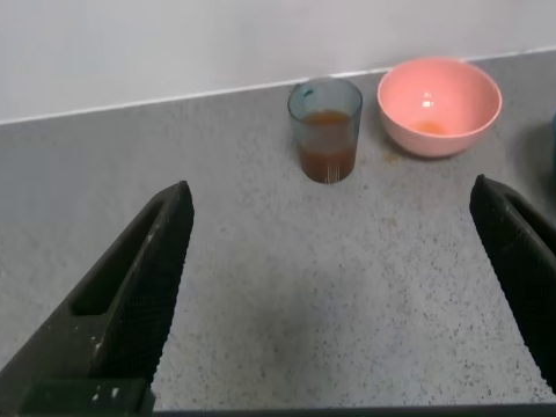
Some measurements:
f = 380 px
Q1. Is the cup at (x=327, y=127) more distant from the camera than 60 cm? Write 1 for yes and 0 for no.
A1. 0

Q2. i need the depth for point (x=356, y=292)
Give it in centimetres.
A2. about 39.8 cm

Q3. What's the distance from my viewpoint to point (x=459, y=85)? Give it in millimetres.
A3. about 485 mm

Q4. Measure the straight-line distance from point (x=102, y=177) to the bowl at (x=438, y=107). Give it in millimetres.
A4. about 486 mm

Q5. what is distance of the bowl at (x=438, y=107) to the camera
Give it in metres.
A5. about 0.507 m

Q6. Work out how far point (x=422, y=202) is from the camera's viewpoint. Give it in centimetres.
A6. about 44.8 cm

